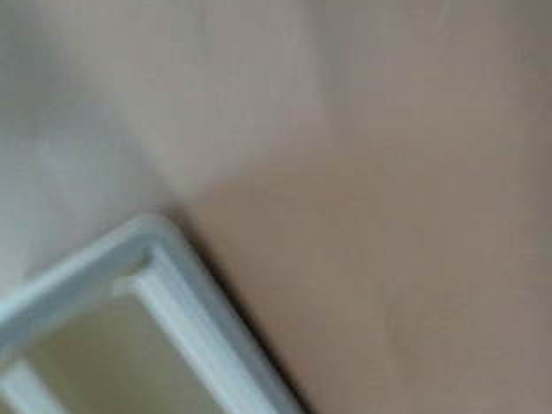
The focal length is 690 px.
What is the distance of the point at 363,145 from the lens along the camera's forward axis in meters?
0.205

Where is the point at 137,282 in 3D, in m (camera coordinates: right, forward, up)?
(-0.060, 0.306, -0.033)

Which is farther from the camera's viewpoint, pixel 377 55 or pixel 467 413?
pixel 467 413

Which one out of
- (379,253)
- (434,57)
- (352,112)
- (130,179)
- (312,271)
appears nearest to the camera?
(434,57)

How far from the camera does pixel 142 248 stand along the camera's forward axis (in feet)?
0.996

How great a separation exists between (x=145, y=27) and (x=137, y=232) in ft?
0.289

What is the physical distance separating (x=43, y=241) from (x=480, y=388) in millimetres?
374

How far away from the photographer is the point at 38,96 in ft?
1.215

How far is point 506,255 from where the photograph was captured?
0.183 m

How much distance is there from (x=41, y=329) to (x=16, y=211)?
25.9 centimetres

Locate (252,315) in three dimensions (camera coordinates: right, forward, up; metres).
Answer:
(-0.011, 0.322, -0.051)

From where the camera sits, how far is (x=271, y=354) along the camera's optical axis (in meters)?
0.329

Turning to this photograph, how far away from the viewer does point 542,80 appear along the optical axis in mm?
149

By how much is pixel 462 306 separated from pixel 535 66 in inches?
3.36

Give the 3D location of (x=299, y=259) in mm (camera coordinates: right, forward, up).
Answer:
(10, 264, -20)

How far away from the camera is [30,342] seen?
0.280 m

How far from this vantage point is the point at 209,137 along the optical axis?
26.6 cm

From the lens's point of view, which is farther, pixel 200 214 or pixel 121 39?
pixel 200 214

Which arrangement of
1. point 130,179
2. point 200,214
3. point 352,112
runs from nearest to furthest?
point 352,112, point 200,214, point 130,179

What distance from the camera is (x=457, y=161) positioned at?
179 millimetres

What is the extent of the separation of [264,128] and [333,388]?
128mm

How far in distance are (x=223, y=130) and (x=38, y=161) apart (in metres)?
0.208
